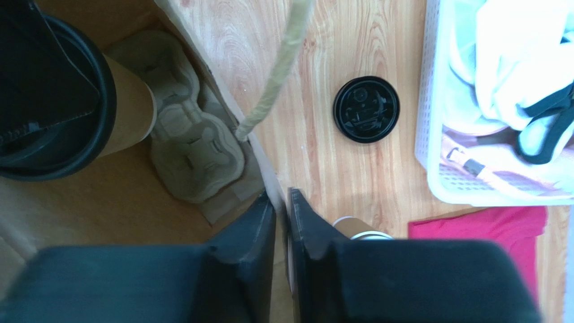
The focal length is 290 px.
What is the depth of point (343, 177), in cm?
44.1
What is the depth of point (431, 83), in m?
0.37
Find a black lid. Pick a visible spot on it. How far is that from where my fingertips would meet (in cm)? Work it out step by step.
Where the fingertips would meet: pixel (282, 193), depth ≈ 14.9 cm
Black lid: pixel (365, 106), depth ≈ 40.6 cm
Ahead = object depth − fingertip depth = 40.6 − 14.9 = 25.7 cm
Right of the fingertips ≈ 11.6 cm
Down from the fingertips ≈ -9.2 cm
Total distance = √(ahead² + right² + down²) = √(25.7² + 11.6² + (-9.2)²) = 29.7 cm
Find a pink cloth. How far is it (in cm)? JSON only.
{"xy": [509, 225], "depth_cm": 45.6}
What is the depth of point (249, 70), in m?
0.40
